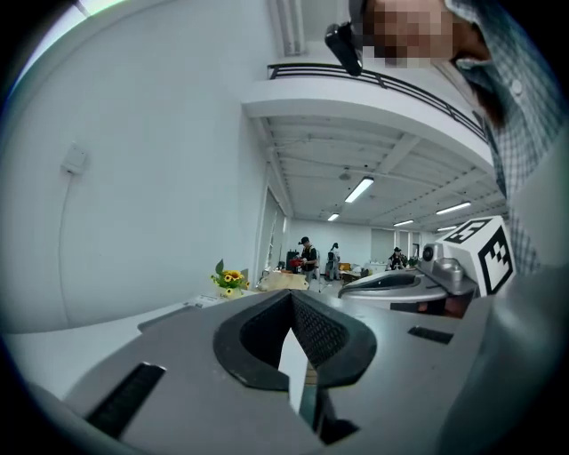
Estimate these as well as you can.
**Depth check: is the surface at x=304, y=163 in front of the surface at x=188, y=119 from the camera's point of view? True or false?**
false

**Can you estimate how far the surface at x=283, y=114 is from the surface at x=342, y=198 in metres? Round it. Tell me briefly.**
Measured point to point, the surface at x=342, y=198 and the surface at x=283, y=114 are 2.9 m apart.

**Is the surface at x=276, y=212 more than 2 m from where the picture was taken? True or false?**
true

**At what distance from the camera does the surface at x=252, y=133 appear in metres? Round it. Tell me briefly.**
The camera is separated from the surface at x=252, y=133 by 1.4 m.

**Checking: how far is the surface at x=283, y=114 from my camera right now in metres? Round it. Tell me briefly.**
From the lens, the surface at x=283, y=114 is about 1.1 m away.

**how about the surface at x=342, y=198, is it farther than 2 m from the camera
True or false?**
true

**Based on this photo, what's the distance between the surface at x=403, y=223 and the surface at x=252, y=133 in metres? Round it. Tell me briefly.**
Measured in 3D, the distance from the surface at x=403, y=223 to the surface at x=252, y=133 is 4.5 m.

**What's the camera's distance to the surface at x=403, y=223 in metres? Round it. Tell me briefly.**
From the viewpoint of this photo, the surface at x=403, y=223 is 3.3 m away.

